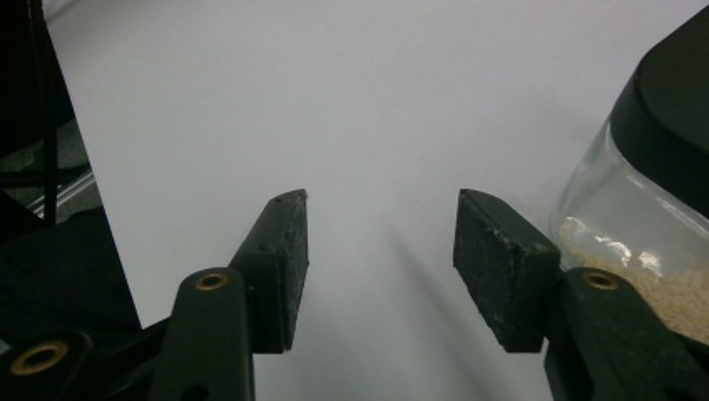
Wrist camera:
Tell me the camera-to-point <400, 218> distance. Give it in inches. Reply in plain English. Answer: The camera is 6.4 inches from point <400, 218>.
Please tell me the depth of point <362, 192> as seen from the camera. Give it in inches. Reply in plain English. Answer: Roughly 6.8 inches from the viewpoint.
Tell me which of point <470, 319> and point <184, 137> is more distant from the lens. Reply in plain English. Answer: Point <184, 137> is farther.
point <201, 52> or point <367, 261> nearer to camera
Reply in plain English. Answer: Going with point <367, 261>.
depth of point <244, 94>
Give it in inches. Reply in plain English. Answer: Roughly 8.8 inches from the viewpoint.
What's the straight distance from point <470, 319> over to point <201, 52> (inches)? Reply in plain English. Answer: Looks like 9.5 inches.
